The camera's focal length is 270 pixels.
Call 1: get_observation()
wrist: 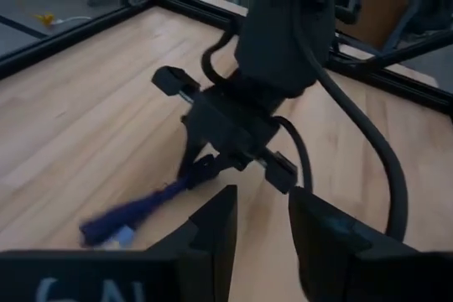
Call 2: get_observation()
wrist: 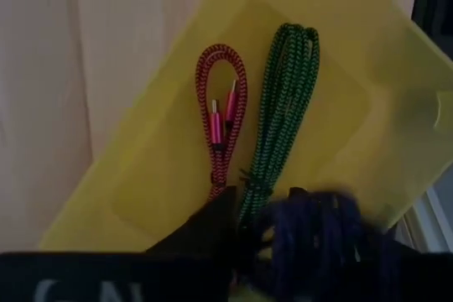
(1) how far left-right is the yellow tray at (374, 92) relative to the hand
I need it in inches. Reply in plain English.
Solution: 3.3 inches right.
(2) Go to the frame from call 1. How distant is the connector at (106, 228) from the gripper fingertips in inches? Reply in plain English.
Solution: Estimated at 8.7 inches.
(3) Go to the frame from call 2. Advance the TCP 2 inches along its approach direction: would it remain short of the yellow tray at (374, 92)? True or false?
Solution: True
